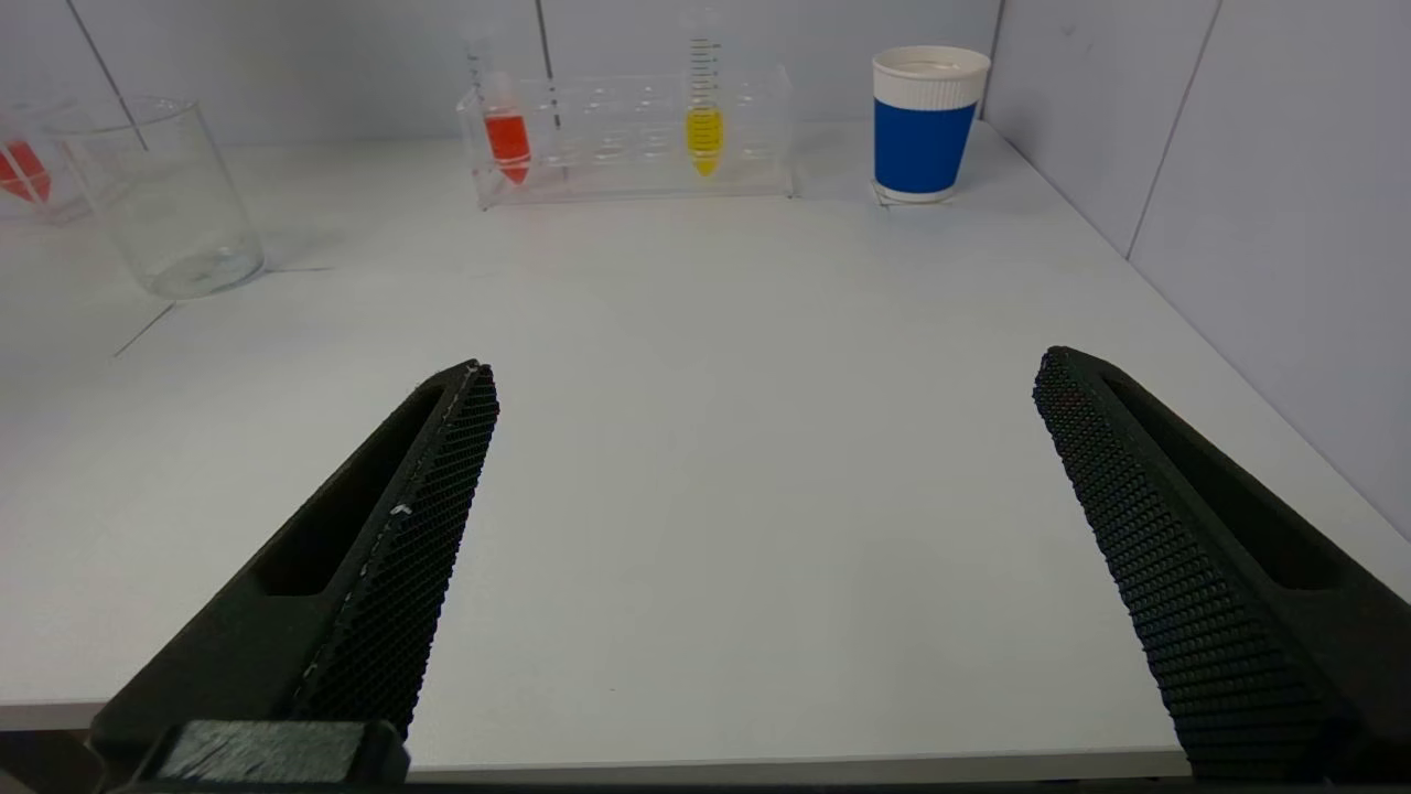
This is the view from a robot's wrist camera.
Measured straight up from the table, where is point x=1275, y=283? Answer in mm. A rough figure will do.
45 millimetres
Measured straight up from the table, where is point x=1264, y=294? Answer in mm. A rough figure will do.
37 millimetres
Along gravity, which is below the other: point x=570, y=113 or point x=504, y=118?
point x=570, y=113
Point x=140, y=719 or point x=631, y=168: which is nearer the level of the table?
point x=631, y=168
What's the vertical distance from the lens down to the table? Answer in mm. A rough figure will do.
213 millimetres
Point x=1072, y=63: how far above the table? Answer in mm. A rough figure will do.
81 millimetres
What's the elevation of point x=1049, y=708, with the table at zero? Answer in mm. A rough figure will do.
0 millimetres
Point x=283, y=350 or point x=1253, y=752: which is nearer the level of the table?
point x=283, y=350
